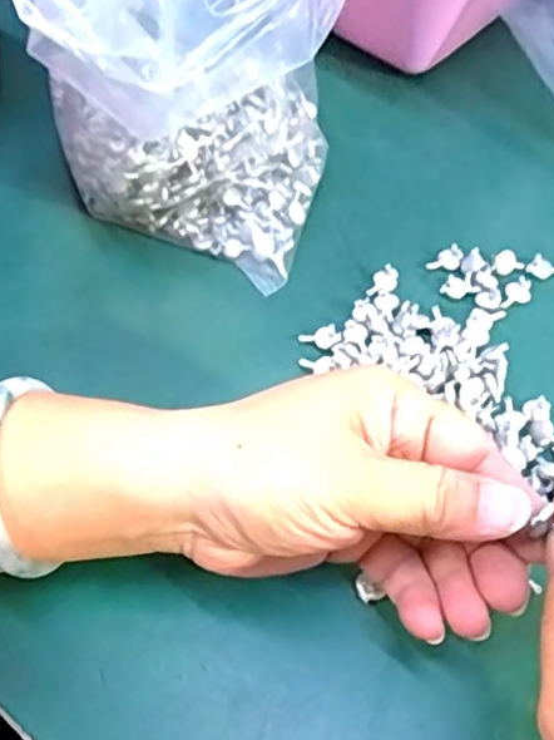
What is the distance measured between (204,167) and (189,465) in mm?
176

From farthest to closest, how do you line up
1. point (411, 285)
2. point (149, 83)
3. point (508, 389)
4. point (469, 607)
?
point (411, 285)
point (508, 389)
point (149, 83)
point (469, 607)

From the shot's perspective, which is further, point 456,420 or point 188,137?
point 188,137

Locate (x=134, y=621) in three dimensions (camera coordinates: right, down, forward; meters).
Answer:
(-0.053, 0.093, 0.269)

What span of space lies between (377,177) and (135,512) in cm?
23.4

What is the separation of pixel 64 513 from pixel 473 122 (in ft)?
1.014

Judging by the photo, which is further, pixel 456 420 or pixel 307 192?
pixel 307 192

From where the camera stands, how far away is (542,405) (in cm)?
31.5

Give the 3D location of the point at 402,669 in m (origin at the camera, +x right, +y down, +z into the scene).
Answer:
(0.044, 0.106, 0.260)

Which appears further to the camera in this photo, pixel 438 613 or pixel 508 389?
pixel 508 389

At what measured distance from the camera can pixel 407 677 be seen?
258 millimetres

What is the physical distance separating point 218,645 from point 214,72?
0.688ft

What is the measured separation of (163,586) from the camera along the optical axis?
10.84 inches

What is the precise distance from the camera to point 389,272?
35.6 centimetres

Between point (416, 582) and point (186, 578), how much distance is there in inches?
3.37

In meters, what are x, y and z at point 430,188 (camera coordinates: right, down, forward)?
(0.076, -0.088, 0.393)

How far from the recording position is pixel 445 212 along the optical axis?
384 millimetres

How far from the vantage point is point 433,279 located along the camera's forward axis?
0.358 m

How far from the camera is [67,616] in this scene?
270 mm

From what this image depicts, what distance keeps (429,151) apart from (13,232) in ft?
0.704

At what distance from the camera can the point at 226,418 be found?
0.759 ft

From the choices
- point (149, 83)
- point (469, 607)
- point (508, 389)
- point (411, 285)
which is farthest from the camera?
point (411, 285)

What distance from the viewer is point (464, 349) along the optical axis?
330 millimetres
